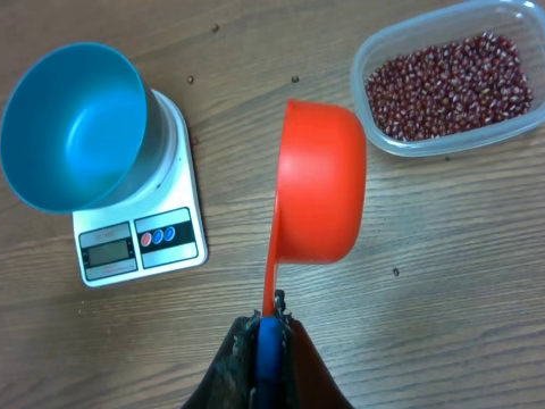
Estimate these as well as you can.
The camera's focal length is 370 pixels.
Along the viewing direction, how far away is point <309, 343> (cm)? Roughly 7.8 cm from the viewpoint.
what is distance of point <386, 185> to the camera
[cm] The camera is 36.7 cm from point <386, 185>.
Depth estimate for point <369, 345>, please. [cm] I'd say 34.8 cm.
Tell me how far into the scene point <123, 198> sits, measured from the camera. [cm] The depth is 36.2 cm.
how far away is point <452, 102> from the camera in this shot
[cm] 31.9 cm from the camera.
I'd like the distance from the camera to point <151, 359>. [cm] Estimated at 40.1 cm.
